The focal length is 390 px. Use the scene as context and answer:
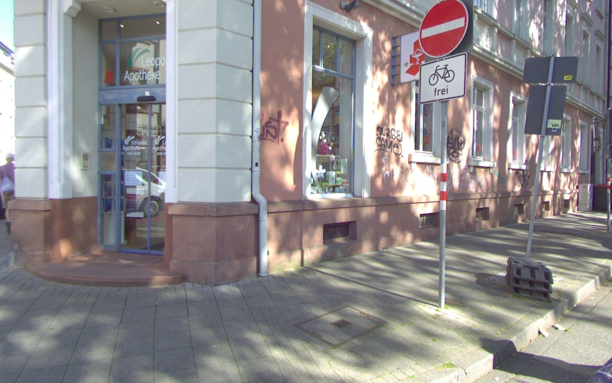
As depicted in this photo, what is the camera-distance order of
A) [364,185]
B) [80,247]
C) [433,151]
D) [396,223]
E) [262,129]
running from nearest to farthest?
[262,129] < [80,247] < [364,185] < [396,223] < [433,151]

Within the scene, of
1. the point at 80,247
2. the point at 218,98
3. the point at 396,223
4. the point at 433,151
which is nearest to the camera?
the point at 218,98

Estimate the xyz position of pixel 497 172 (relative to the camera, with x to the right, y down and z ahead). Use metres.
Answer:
(5.04, -0.47, 10.20)

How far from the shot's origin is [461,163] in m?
8.83

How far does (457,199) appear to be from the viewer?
861 centimetres

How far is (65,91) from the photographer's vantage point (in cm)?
518

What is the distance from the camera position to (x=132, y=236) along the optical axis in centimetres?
736

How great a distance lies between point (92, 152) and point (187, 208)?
7.41ft

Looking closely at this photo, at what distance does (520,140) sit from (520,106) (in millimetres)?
990

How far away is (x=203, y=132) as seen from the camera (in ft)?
15.1

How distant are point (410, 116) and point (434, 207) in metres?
1.92

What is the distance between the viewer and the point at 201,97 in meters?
4.56

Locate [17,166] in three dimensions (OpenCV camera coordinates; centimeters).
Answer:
(-394, -33, 521)

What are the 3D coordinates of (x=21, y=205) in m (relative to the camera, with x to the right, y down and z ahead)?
(-3.85, 0.19, 5.18)

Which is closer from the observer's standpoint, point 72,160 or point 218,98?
point 218,98

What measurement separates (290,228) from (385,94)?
10.1 feet

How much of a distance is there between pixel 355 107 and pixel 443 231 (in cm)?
336

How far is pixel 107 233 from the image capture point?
20.8ft

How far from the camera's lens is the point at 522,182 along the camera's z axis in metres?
11.4

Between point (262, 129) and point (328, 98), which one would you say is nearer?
point (262, 129)

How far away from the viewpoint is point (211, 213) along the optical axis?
4524 mm

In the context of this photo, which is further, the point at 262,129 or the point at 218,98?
the point at 262,129

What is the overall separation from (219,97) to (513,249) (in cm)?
598
